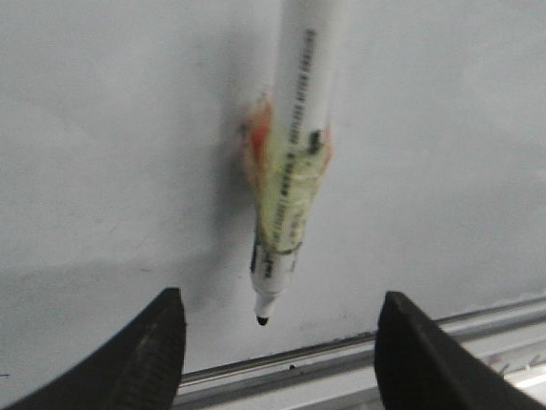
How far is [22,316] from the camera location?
0.530 feet

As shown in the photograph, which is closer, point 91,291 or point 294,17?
point 294,17

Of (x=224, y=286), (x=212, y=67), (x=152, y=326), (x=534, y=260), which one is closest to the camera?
(x=152, y=326)

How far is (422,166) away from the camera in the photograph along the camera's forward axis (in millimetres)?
181

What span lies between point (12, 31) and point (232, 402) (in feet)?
0.745

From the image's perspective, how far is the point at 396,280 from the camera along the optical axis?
9.19 inches

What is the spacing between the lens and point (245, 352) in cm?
22.8

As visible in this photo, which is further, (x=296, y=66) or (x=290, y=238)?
(x=290, y=238)

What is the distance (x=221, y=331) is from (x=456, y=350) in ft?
0.449

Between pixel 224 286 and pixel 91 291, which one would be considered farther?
pixel 224 286

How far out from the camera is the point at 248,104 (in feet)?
0.444

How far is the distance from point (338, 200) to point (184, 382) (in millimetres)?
116

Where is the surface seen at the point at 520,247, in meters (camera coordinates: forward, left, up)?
(0.256, -0.135, -0.023)

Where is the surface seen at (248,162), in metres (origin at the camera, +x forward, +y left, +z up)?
(0.146, 0.008, 0.013)

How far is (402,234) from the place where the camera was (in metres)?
0.207

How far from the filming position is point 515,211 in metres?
0.229

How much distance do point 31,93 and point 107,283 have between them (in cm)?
7.4

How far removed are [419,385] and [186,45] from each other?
9.3cm

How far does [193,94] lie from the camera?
0.128 m

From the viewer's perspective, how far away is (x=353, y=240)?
198mm

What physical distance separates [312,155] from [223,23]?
0.131 ft

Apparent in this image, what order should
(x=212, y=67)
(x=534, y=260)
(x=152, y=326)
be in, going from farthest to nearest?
1. (x=534, y=260)
2. (x=212, y=67)
3. (x=152, y=326)

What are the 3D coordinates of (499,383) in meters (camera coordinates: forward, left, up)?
(0.078, -0.037, -0.029)
